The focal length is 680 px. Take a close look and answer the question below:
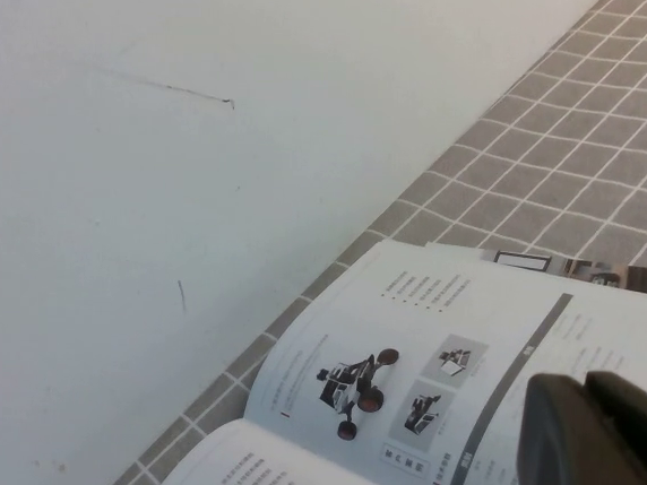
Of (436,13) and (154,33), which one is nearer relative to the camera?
(154,33)

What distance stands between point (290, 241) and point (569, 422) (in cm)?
52.0

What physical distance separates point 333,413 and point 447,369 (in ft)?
0.312

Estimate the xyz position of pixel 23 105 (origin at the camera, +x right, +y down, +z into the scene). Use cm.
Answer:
(-18.1, -8.2, 41.1)

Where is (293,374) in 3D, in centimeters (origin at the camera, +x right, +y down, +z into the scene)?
(-2.6, 11.4, 58.3)

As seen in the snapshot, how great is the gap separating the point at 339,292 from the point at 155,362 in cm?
18.6

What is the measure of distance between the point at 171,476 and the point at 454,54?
18.58 inches

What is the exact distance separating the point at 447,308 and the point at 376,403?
110 millimetres

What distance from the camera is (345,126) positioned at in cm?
61.4

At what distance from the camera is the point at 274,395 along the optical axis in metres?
0.572

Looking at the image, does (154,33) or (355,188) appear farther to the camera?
(355,188)

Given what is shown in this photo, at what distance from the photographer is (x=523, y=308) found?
552 millimetres

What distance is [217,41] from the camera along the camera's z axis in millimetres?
497

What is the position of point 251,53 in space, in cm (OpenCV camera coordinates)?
(-5.5, -14.4, 52.1)

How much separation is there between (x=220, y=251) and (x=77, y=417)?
0.545 ft

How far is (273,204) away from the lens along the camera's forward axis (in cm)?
58.1

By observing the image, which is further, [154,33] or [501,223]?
[501,223]

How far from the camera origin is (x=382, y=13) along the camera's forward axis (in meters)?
0.606

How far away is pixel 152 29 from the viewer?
46.1 cm

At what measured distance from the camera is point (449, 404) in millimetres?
499

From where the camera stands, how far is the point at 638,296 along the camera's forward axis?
0.527 m
